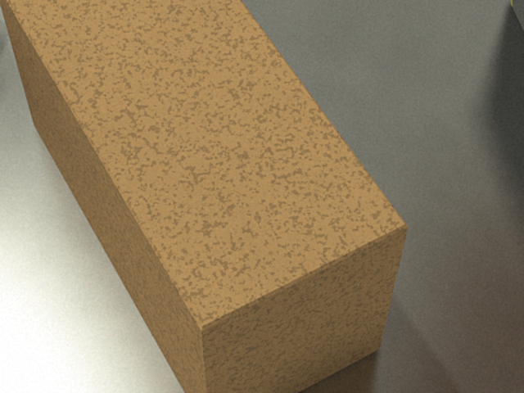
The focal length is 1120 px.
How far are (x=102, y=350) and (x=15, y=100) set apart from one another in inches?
4.46

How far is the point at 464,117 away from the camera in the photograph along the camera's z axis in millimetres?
434

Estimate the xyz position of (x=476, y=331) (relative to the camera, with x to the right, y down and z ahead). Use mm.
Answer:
(74, 46, 385)

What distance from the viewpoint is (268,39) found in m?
0.346

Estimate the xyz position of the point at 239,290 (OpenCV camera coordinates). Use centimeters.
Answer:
(-0.6, 2.5, 30.0)

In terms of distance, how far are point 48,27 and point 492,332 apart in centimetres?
18.0

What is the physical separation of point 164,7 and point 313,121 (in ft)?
0.208

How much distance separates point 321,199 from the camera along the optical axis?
0.315 m

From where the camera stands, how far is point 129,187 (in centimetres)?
31.7

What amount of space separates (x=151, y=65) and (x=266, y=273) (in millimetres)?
80

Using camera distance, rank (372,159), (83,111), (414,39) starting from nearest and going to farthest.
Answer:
(83,111) < (372,159) < (414,39)

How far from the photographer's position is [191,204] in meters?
0.314

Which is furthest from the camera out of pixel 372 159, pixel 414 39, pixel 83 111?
pixel 414 39

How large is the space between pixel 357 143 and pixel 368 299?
10.1 centimetres

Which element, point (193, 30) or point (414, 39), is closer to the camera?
point (193, 30)

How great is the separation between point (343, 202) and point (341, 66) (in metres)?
0.142

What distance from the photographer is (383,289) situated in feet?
1.113

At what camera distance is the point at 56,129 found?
1.243 feet

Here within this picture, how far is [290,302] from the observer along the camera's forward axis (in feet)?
1.017

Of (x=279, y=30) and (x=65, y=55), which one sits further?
(x=279, y=30)

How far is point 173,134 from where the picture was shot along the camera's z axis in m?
0.327

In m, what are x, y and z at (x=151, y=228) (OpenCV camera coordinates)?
(-0.031, 0.009, 0.310)
